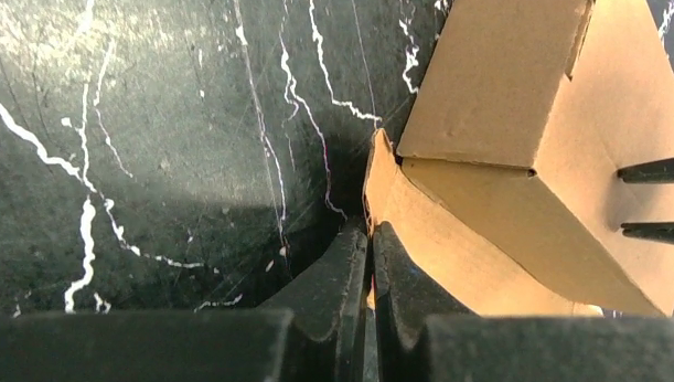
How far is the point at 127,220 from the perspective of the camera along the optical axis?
0.359 ft

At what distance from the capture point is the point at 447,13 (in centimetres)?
17.0

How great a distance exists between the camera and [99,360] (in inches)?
1.30

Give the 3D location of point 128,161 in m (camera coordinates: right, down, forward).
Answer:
(-0.045, -0.007, 0.108)

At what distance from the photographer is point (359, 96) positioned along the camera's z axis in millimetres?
148

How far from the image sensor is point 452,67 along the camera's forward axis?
157 mm

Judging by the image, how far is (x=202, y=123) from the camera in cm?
11.7

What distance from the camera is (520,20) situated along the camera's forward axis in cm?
14.5

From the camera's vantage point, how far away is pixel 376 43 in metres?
0.15

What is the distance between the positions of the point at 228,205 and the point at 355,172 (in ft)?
0.14

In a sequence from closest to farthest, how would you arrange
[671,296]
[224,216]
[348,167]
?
[224,216] → [348,167] → [671,296]

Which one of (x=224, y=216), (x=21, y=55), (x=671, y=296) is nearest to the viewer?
(x=21, y=55)

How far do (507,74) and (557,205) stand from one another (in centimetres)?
4.2

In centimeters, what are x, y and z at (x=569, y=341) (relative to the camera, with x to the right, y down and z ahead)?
(1.6, 1.0, 3.1)

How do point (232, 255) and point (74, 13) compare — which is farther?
point (232, 255)

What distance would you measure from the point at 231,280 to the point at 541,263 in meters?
0.14

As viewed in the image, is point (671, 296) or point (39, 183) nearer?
point (39, 183)

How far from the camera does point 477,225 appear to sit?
18.0cm

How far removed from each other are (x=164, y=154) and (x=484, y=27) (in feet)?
0.36

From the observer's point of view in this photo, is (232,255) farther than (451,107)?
No

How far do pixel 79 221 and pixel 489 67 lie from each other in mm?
119

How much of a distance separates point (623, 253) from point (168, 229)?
6.27 inches

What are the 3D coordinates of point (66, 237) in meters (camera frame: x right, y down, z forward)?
(-0.055, 0.009, 0.102)
